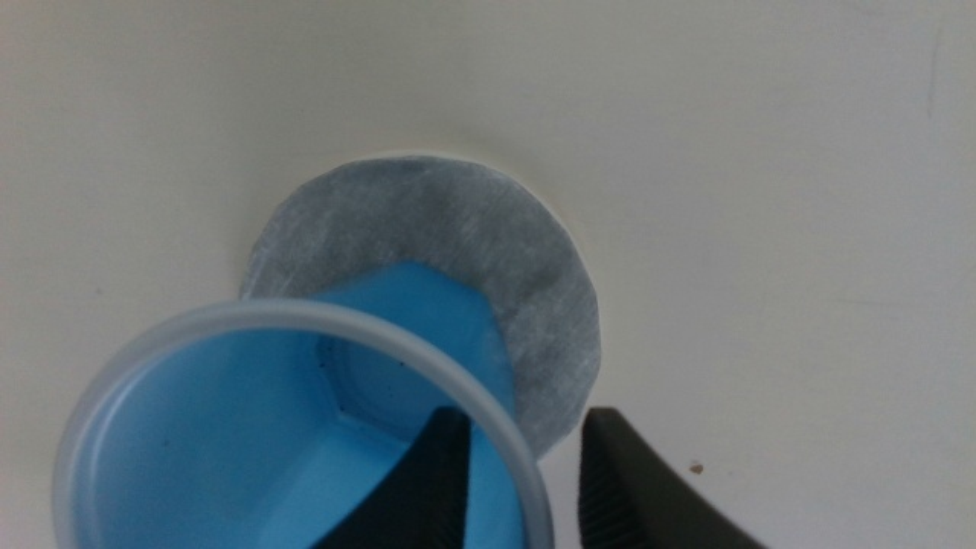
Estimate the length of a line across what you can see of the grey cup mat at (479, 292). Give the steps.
Actual size ≈ 8.8 cm
Opposite edges: (294, 192), (601, 358)
Apparent size = √((601 - 294)² + (358 - 192)²) = 349 px
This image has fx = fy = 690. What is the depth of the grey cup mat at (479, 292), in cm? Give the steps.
Depth = focal length × actual size / apparent size = 690 × 8.8 / 349 = 17.4 cm
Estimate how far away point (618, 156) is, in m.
0.17
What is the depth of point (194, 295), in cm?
18.3
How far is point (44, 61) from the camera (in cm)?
17.3
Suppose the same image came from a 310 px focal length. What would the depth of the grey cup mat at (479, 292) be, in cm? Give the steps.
Depth = focal length × actual size / apparent size = 310 × 8.8 / 349 = 7.8 cm
